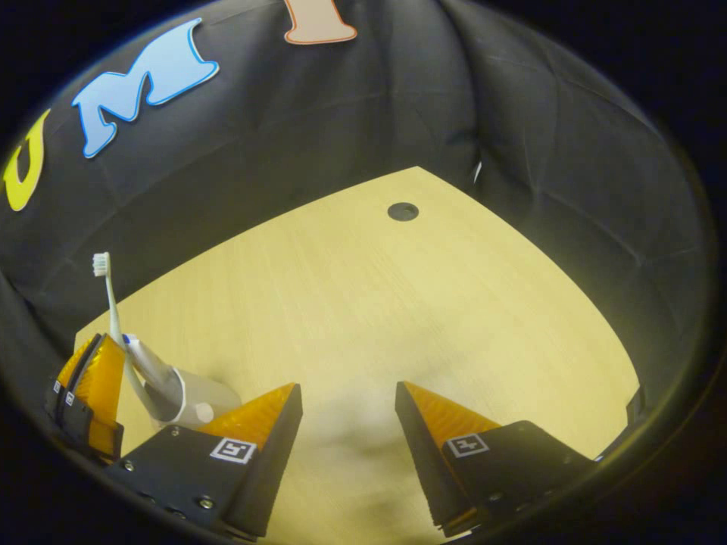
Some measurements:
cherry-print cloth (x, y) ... Not in this picture
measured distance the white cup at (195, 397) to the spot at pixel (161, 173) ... 461mm
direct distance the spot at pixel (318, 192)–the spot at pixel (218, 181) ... 227mm
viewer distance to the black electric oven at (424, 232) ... Not found
